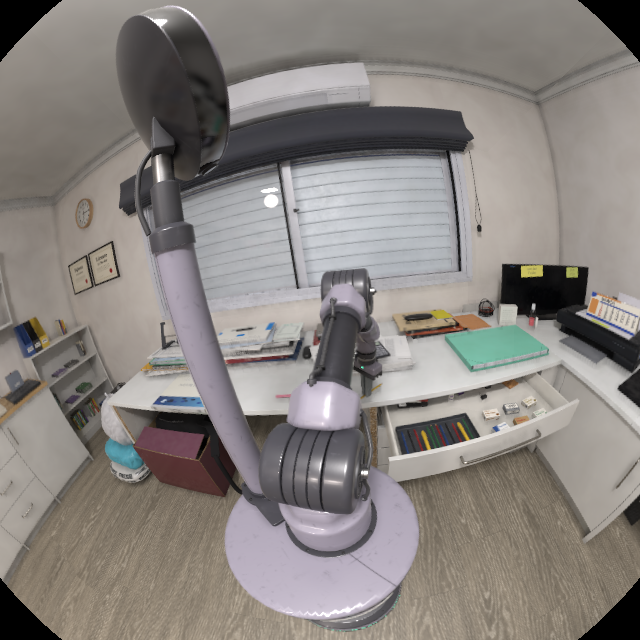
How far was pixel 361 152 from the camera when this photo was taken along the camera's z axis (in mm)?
1395

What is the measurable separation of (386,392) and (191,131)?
103.1 centimetres

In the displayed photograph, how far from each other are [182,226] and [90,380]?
10.504ft

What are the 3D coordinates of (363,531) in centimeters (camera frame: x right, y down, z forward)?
(6.7, 32.4, 27.8)

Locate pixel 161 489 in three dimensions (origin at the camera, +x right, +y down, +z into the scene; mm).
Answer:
(-1113, 1190, 1199)

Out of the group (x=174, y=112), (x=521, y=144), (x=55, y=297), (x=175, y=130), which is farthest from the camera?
(x=55, y=297)

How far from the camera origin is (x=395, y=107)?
1113 millimetres

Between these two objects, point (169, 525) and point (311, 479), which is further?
point (169, 525)

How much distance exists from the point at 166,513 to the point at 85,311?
87.08 inches

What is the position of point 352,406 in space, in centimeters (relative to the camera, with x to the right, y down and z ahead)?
(4.1, 10.8, 29.5)

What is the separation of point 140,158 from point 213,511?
2611mm

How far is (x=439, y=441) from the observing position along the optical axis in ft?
2.698

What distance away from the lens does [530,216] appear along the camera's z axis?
52.81 inches

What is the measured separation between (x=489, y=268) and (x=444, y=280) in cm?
41.3

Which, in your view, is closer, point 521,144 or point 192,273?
point 192,273

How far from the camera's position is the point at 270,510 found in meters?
0.348

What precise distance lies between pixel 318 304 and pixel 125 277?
172.0 cm

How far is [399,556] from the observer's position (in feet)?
0.784

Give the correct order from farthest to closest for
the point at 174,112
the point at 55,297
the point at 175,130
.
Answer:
the point at 55,297 → the point at 175,130 → the point at 174,112

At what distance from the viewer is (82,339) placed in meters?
1.898

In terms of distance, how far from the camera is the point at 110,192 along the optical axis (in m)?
1.419

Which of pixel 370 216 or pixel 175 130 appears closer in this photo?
pixel 175 130

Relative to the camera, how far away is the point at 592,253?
1007mm
